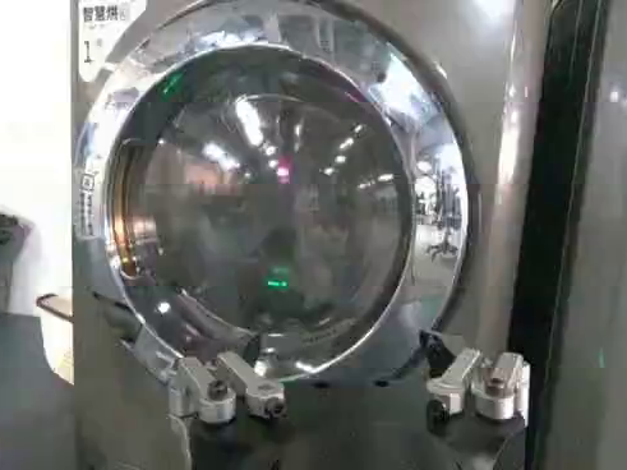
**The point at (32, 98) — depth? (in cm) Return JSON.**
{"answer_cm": 156.7}

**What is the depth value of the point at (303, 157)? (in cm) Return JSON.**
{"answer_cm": 61.0}

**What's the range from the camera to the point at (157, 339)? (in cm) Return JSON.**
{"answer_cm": 60.3}

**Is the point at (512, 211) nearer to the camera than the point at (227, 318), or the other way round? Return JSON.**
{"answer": "point at (512, 211)"}

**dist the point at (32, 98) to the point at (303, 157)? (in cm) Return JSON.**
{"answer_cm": 144.6}

